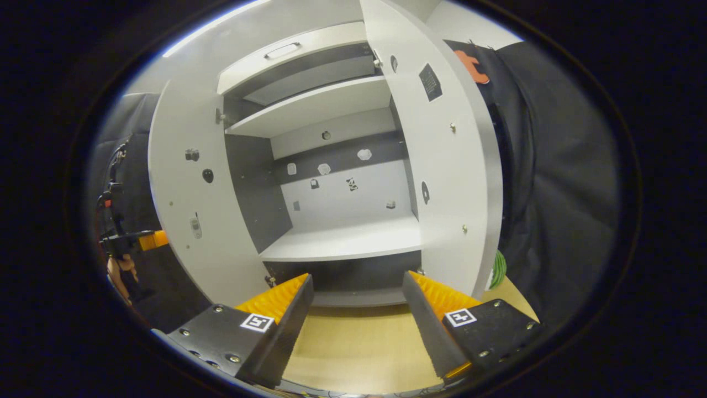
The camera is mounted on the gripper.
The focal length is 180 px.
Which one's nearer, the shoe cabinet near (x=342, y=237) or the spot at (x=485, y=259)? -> spot at (x=485, y=259)
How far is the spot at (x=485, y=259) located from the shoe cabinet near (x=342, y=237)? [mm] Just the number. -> 413
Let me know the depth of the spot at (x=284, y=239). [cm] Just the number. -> 54.2
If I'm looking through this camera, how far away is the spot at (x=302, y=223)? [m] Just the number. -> 0.641
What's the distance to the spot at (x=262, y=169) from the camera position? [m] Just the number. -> 0.523
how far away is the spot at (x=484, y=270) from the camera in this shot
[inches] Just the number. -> 3.7
